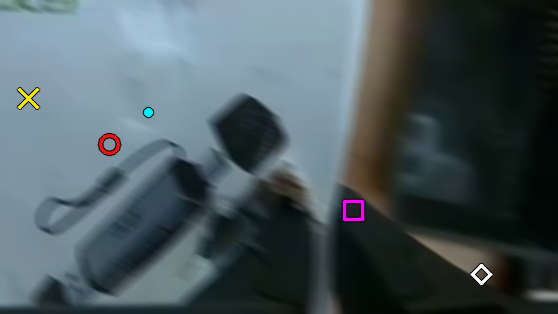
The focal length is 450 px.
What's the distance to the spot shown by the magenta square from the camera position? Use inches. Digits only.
3.7

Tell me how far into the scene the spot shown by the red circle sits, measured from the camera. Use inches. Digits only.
4.2

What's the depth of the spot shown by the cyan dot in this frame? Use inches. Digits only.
4.1

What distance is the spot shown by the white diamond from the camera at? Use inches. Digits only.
10.1

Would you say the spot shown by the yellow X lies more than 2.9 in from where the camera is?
Yes

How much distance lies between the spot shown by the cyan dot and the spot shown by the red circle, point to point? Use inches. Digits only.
0.5

